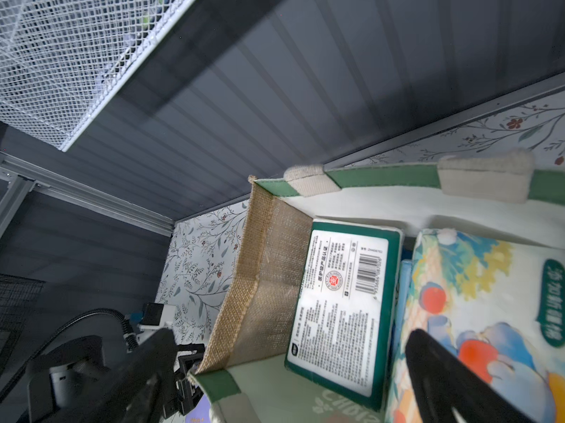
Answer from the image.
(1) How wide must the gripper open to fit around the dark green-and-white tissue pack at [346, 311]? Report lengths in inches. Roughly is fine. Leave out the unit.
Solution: 3
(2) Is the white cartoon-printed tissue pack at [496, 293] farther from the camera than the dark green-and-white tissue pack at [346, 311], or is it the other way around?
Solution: dark green-and-white tissue pack
